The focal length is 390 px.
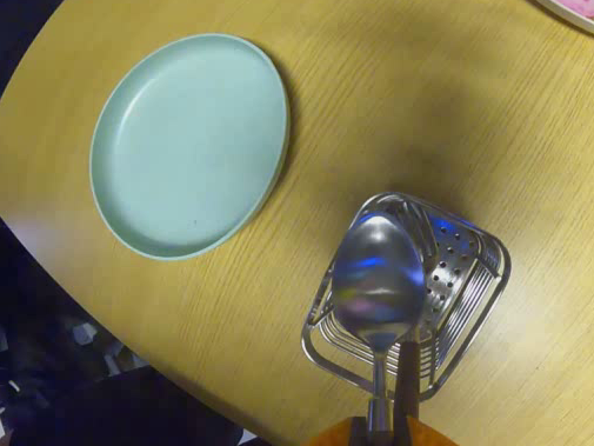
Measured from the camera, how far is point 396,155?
0.838ft

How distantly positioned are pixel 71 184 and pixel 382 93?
330 millimetres

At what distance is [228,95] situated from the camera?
11.68 inches

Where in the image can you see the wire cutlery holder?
(464, 275)

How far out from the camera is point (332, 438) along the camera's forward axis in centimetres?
11.0

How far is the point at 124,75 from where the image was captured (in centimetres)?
34.9

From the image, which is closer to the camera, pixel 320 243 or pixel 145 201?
pixel 320 243

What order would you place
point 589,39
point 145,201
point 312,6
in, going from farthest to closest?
point 145,201
point 312,6
point 589,39

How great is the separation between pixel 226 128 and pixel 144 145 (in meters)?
0.09

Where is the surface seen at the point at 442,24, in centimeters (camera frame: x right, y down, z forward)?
(9.7, -17.9, 24.3)

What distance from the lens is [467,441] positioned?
0.23m

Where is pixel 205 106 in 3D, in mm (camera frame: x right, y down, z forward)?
(-80, -112, 305)

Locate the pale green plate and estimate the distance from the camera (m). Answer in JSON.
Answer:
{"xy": [191, 144], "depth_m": 0.310}

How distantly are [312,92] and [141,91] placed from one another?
164mm

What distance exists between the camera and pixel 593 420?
19.4 cm

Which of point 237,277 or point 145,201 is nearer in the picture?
point 237,277

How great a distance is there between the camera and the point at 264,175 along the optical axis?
28.3 centimetres

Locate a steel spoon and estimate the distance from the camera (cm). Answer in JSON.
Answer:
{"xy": [378, 281], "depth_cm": 13.6}

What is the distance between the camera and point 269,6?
0.29 m

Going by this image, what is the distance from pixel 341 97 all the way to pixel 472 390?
26.6cm
